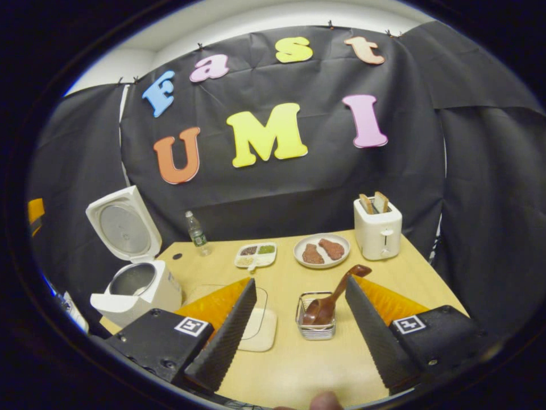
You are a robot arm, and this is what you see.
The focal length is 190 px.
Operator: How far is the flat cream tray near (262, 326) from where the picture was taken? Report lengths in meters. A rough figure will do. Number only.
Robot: 0.35
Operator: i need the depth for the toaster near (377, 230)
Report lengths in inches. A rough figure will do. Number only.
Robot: 18
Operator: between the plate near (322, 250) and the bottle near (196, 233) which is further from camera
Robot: bottle
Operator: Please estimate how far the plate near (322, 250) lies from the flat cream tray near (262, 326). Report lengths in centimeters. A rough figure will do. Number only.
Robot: 38
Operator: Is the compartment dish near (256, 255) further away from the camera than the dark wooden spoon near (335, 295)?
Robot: Yes
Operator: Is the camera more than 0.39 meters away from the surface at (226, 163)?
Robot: Yes
